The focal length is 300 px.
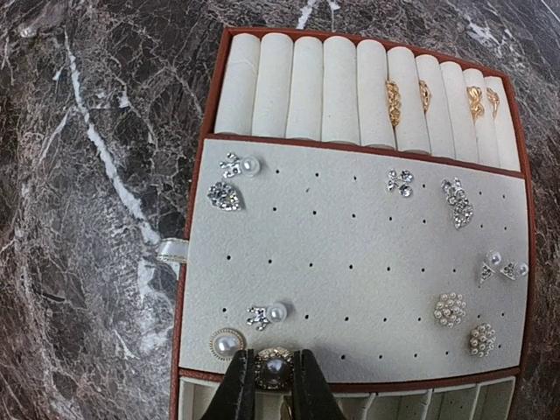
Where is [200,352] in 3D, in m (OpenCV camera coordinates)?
(-0.025, 0.050, 0.097)

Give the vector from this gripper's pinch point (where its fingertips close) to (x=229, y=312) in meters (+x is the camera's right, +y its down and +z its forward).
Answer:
(-0.015, -0.016, 0.006)

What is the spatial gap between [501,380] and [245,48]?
0.191m

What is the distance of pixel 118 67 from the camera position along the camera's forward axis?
5.94 inches

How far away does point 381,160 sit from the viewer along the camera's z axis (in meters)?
0.110

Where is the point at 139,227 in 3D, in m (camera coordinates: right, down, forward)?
(-0.062, 0.008, 0.131)

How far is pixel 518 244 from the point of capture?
10.2 cm

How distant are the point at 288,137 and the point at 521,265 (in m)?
0.113

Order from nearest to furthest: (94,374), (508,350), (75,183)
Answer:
(508,350)
(94,374)
(75,183)

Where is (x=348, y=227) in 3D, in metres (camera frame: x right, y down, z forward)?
(0.028, 0.006, 0.105)

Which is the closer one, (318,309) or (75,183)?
(318,309)

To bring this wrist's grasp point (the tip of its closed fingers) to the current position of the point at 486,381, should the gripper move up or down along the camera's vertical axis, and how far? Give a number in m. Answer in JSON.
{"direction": "down", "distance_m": 0.022}

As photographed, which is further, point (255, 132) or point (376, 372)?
point (255, 132)

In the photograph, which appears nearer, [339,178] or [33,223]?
[339,178]

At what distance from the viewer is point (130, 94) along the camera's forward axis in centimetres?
14.6

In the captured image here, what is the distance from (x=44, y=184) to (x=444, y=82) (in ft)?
0.724

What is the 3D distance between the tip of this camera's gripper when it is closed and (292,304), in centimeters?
2.2

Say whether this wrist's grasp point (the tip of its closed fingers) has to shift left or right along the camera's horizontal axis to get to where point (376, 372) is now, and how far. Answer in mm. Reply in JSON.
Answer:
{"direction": "right", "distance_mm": 38}

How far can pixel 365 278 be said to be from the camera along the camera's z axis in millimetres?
102

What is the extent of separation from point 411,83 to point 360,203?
0.212 ft

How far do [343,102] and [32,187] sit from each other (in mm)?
174

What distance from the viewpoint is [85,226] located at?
13.2cm

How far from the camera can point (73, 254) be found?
0.129 metres

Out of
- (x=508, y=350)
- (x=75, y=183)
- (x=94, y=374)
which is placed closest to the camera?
(x=508, y=350)

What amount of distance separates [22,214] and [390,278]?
0.194 metres

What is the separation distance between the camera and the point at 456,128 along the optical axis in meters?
0.115

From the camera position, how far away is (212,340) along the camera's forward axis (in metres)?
0.096
